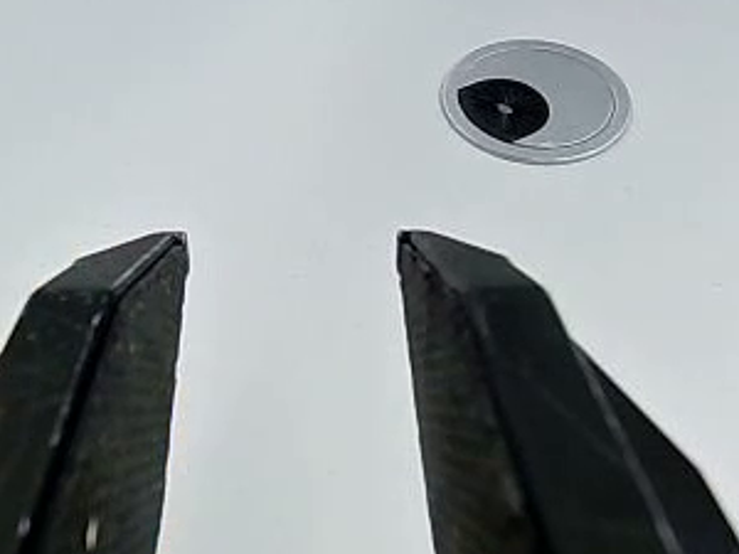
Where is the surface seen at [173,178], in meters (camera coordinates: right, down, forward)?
(-0.063, -0.032, 0.235)

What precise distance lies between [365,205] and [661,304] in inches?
3.37

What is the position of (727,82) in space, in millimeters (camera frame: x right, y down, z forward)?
(119, -66, 258)

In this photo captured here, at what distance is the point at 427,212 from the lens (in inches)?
8.90

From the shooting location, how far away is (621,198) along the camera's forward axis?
0.755 ft

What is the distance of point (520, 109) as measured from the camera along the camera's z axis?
0.252 meters

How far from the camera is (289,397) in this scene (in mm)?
192

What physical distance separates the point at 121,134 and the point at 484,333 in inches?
8.16

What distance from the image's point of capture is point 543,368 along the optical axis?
0.221ft

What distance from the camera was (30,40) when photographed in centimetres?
27.6

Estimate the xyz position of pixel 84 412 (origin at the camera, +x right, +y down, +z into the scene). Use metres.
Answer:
(-0.023, 0.011, 0.061)

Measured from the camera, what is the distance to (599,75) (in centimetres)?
26.1

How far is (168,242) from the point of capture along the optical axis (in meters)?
0.100

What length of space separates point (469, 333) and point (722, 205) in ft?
0.607

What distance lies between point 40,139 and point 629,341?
19.5cm

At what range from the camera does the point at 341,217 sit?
225 millimetres

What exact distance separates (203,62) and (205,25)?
22 mm

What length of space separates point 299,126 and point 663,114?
11.9 centimetres
